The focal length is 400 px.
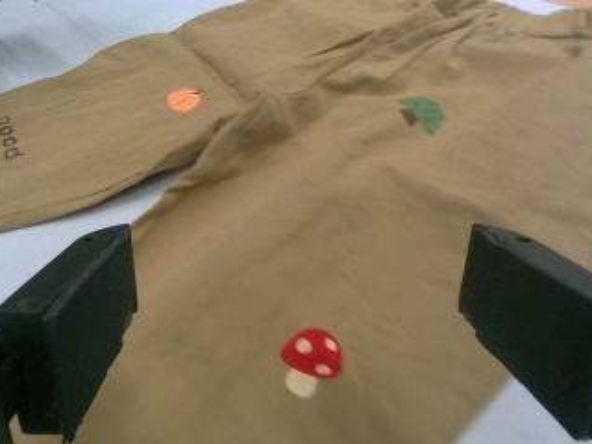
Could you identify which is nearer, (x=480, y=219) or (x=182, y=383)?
(x=182, y=383)

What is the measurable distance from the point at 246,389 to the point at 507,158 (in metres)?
0.184

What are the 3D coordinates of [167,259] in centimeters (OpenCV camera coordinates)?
(-6.3, 1.9, 19.2)

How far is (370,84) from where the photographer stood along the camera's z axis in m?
0.269

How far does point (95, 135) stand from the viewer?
257 mm

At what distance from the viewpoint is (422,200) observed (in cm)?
21.0

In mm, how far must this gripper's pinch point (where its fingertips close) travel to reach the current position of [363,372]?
75

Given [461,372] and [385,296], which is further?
[385,296]

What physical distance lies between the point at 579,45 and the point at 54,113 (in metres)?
0.372

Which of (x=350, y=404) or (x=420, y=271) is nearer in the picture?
(x=350, y=404)

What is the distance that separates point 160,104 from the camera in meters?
0.279

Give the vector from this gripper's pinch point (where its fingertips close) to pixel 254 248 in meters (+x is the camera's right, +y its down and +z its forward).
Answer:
(-0.019, 0.006, 0.078)

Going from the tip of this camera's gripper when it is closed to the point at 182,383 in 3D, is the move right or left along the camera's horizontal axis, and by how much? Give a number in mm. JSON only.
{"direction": "left", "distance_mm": 44}

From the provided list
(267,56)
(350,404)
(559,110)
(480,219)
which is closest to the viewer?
(350,404)

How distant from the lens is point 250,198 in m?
0.207

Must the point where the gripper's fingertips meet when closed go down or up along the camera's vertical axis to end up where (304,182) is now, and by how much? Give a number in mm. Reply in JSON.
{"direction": "up", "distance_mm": 27}

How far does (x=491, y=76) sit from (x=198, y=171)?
0.684ft

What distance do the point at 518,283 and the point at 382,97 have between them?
0.672ft

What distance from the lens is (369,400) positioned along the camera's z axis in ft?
0.499

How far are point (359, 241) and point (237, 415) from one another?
94mm

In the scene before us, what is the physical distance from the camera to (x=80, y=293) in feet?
0.220

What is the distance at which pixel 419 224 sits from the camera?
0.202m

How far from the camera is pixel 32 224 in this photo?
0.208 m

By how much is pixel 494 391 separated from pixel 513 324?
0.089 metres

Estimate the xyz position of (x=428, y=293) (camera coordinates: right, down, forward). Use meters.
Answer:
(0.057, 0.031, 0.181)

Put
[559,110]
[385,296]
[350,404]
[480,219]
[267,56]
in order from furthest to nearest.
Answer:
1. [267,56]
2. [559,110]
3. [480,219]
4. [385,296]
5. [350,404]

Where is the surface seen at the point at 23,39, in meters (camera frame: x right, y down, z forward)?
(-0.254, -0.170, 0.350)
